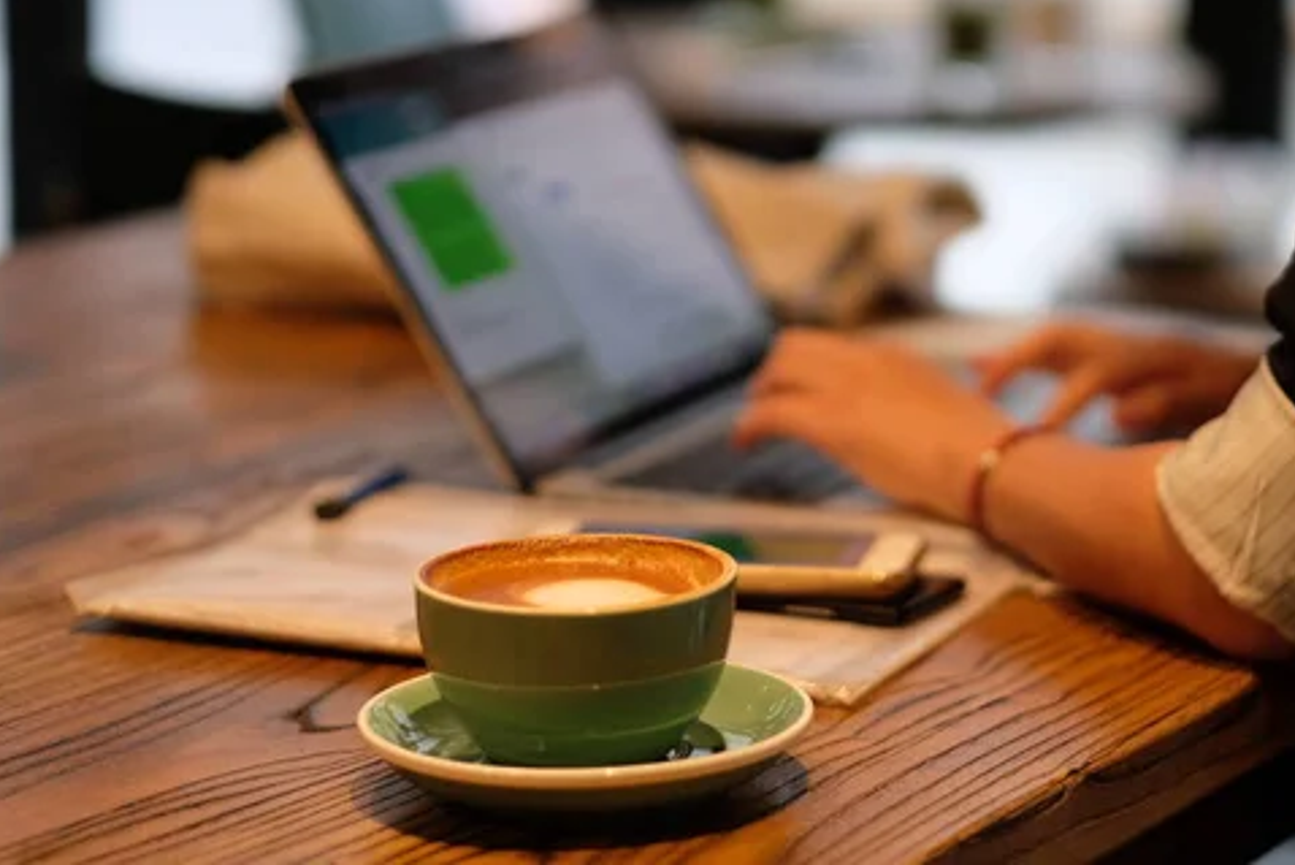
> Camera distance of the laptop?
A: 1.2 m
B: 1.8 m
B: 1.8 m
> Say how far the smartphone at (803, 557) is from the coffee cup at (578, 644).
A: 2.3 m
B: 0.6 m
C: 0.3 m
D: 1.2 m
C: 0.3 m
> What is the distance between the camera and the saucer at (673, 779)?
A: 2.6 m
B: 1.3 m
B: 1.3 m
